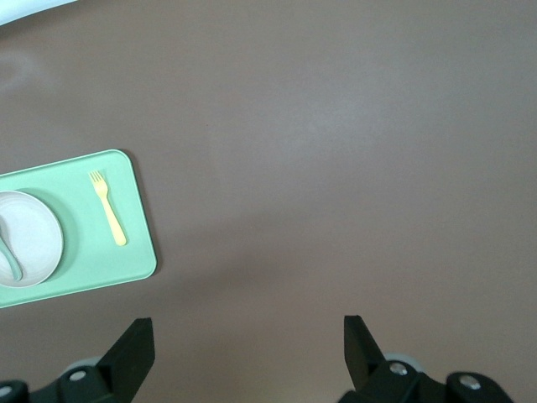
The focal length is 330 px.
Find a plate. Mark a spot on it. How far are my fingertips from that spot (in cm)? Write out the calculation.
Where the fingertips would meet: pixel (249, 321), depth: about 16.4 cm
Plate: pixel (33, 238), depth: about 65.7 cm
Ahead = object depth - fingertip depth = 65.7 - 16.4 = 49.3 cm
Right of the fingertips: about -47.5 cm
Down from the fingertips: about 1.4 cm
Distance = sqrt(ahead^2 + right^2 + down^2) = sqrt(49.3^2 + (-47.5)^2 + 1.4^2) = 68.5 cm
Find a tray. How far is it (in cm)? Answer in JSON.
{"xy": [126, 251], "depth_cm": 65.7}
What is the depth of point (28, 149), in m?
0.645
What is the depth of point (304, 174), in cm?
62.7
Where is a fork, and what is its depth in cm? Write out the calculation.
Pixel: (110, 214)
Edge pixels: (95, 171), (123, 244)
Size in the image = sqrt((123 - 95)^2 + (244 - 171)^2) = 78 px
Physical size: about 15.5 cm
Depth = focal length * physical size / size in the image = 330 * 15.5 / 78 = 65.6 cm
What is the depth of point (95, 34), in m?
0.613
